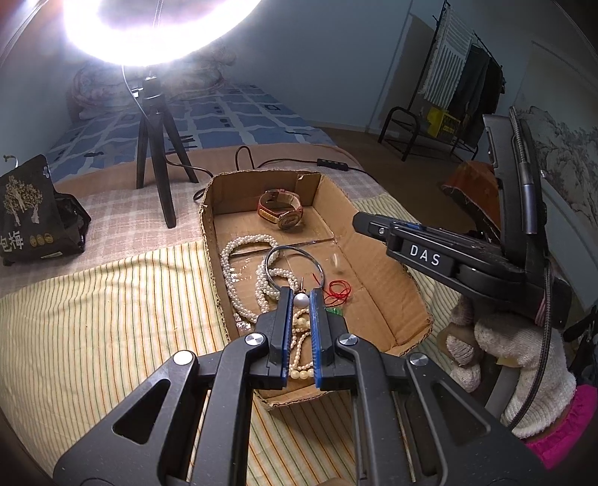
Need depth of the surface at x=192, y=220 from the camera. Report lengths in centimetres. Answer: Looks like 29.9 cm.
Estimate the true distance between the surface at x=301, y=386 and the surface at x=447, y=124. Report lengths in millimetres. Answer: Just about 2317 mm.
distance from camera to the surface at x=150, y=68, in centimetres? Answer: 17.8 cm or so.
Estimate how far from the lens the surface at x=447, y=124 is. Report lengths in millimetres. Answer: Depth: 1626 mm.
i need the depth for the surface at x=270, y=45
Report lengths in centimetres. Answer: Approximately 112.3 cm.
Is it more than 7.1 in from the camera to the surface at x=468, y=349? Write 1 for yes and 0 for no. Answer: 0
